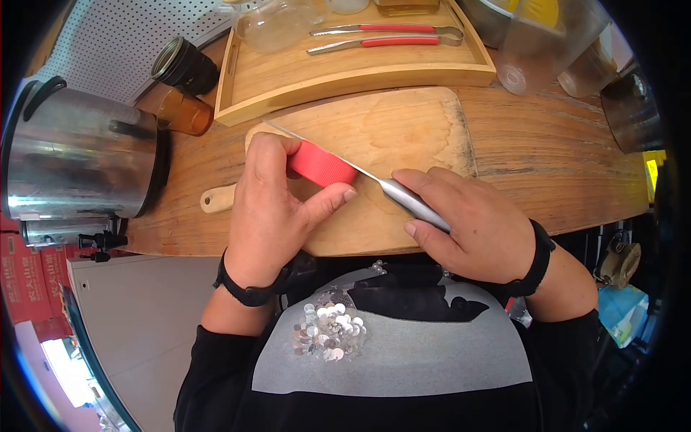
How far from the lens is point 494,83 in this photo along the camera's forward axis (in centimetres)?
19.8

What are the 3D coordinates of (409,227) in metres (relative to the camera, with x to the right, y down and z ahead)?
(0.066, 0.010, 0.184)

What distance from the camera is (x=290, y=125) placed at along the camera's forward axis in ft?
0.834

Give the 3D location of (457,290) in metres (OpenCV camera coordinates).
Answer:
(0.124, 0.075, 0.187)

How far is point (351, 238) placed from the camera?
237 mm

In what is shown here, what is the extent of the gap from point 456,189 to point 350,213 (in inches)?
4.63

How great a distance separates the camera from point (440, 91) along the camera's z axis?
0.206m

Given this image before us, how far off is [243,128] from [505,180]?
1.184 ft

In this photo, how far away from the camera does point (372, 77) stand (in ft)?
0.704

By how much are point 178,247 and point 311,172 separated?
0.317 meters

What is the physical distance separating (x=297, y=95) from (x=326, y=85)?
0.127 feet

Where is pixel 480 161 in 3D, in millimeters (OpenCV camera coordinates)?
(174, -65, 213)

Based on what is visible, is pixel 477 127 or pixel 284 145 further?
pixel 477 127

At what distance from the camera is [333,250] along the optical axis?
0.243 metres

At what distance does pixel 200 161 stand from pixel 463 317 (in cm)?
41.2

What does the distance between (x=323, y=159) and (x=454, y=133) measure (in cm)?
14.7

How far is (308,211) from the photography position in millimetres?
180

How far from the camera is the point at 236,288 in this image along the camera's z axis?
0.190 m

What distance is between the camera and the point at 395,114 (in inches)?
8.70
